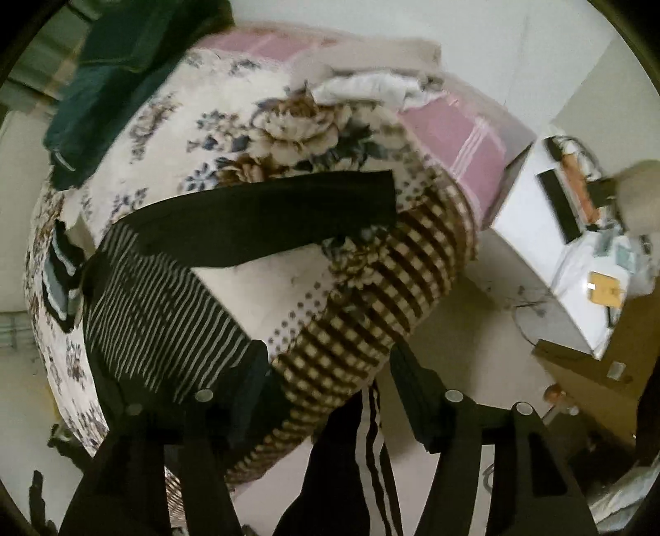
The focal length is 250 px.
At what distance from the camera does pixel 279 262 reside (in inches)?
10.29

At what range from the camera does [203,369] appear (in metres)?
0.27

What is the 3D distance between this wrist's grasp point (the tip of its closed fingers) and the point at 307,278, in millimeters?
134

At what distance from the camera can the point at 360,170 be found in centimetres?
24.0

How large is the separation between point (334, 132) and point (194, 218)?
0.19m

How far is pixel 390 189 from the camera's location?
228 millimetres

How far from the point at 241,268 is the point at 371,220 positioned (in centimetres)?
14.9

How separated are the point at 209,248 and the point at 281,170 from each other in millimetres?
124

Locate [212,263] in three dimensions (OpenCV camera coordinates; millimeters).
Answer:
(-139, -16, 271)

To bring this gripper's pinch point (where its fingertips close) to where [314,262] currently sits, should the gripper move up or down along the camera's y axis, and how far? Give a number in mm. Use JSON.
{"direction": "up", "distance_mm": 51}

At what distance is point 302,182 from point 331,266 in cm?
9.3

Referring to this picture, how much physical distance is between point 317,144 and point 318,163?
2.8cm

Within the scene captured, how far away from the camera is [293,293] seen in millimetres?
259

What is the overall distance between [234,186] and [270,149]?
69 millimetres

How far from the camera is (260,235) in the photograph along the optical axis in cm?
25.7

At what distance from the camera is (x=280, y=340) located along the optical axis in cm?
25.9

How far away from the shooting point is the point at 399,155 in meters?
0.22

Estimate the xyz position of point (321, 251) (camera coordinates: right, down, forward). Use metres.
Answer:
(-0.009, -0.026, 0.255)

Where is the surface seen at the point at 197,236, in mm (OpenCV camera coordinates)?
(-158, -49, 265)

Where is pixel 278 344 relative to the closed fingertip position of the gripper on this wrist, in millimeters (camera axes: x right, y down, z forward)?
(-57, 37, 131)

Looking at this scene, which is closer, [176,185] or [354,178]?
[354,178]

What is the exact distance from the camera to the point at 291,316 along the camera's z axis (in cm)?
25.9

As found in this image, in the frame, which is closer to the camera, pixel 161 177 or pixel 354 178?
pixel 354 178
